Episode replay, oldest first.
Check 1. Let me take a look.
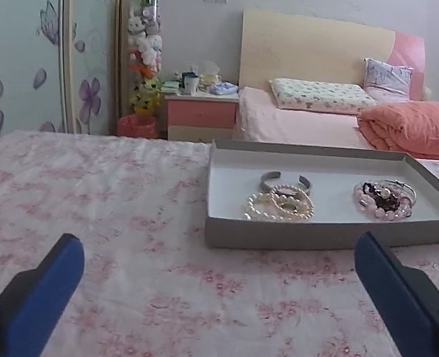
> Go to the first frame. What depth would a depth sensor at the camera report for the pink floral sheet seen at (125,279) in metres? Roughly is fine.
0.3
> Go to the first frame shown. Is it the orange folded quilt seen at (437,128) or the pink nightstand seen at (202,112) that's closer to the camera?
orange folded quilt
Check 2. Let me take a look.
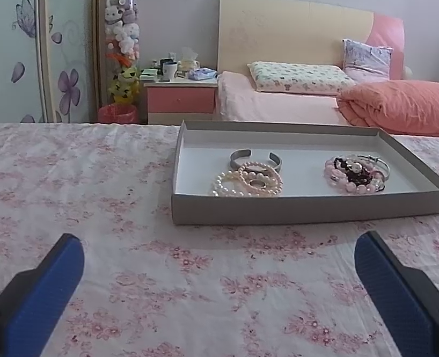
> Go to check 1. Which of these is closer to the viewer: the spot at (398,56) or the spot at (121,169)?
spot at (121,169)
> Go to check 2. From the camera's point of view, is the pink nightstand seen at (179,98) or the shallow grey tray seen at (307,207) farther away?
pink nightstand
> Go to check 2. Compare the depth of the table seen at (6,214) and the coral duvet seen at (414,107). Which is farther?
coral duvet
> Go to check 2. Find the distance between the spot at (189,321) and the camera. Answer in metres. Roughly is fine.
0.2
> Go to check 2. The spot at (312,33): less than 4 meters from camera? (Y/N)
Y.
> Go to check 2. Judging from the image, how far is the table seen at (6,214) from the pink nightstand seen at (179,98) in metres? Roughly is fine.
1.8
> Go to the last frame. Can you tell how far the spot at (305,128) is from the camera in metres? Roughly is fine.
0.5
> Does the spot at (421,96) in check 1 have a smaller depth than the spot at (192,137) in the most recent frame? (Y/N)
N.
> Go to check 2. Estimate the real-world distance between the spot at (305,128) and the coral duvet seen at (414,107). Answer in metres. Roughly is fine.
1.0
